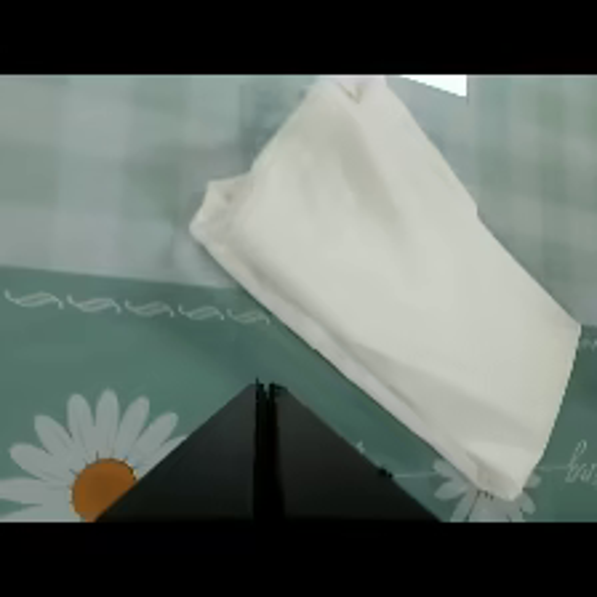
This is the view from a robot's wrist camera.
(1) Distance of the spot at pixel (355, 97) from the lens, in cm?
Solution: 51.0cm
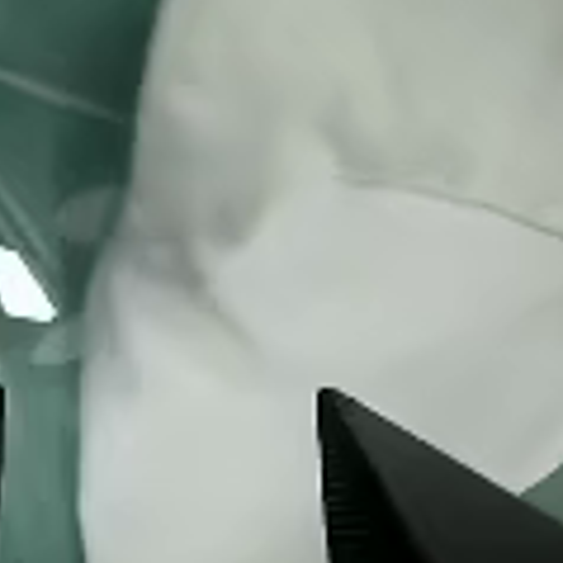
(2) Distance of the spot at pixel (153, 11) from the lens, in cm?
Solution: 15.4cm
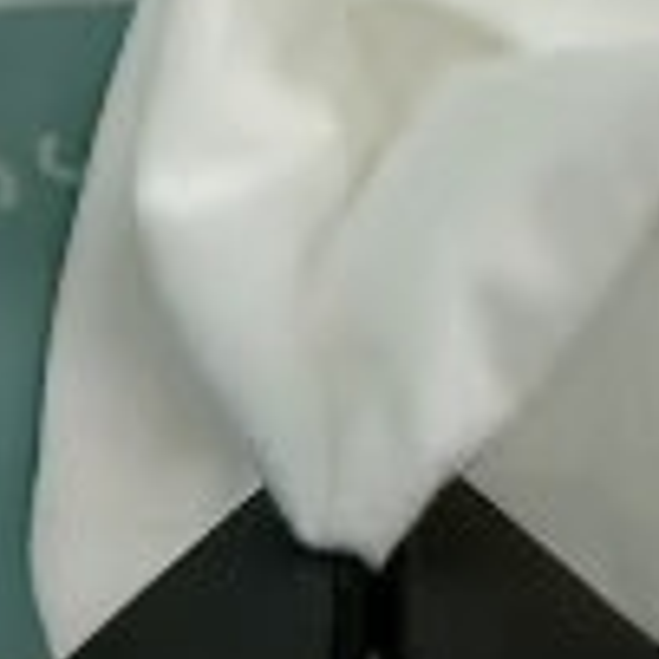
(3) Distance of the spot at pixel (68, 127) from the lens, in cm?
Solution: 17.9cm
